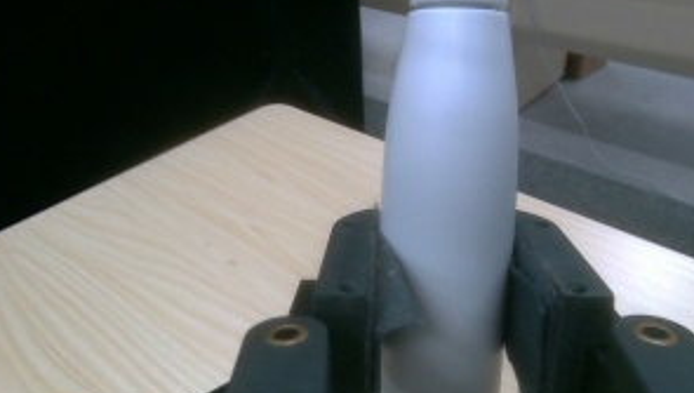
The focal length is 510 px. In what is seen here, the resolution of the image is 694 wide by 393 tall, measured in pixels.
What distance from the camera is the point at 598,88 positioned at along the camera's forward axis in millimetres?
2079

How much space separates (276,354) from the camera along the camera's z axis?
65mm

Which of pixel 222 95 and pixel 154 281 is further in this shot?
pixel 222 95

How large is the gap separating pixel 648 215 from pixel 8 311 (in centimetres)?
153.0

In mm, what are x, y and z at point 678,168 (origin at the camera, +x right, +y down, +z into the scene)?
(1089, -94, 1586)

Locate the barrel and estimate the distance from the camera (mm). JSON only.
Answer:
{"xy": [448, 205], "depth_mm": 84}

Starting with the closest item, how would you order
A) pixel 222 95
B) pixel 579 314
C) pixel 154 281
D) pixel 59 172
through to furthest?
pixel 579 314 < pixel 154 281 < pixel 59 172 < pixel 222 95

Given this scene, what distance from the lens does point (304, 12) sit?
1.290 metres

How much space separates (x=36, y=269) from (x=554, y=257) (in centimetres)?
42.0

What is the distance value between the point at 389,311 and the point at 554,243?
0.104 feet

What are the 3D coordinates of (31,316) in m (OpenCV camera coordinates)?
(-0.214, 0.082, 0.365)

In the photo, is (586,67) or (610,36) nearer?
(610,36)

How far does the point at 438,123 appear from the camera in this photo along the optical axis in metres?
0.083

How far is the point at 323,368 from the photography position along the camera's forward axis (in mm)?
62

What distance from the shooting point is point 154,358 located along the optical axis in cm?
32.5

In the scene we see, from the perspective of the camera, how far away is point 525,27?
158.2 cm

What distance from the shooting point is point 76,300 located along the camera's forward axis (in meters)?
0.373

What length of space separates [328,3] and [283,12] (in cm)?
16.6
